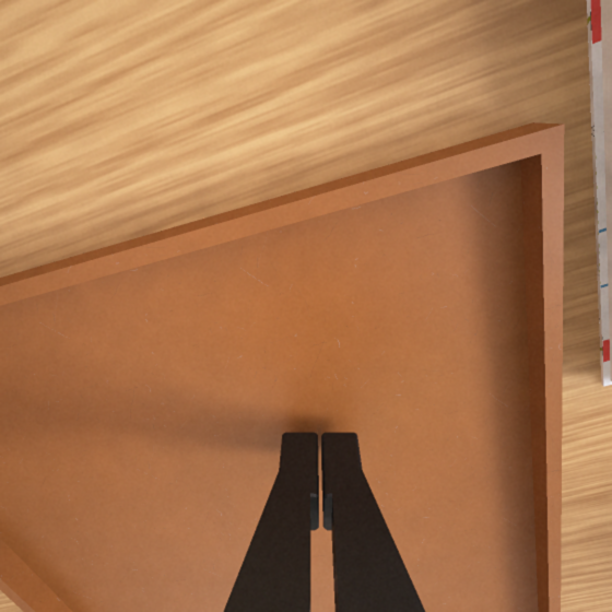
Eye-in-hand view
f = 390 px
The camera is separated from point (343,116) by 0.088 m.
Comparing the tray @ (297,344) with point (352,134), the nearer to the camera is point (352,134).
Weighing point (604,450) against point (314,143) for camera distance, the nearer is point (314,143).
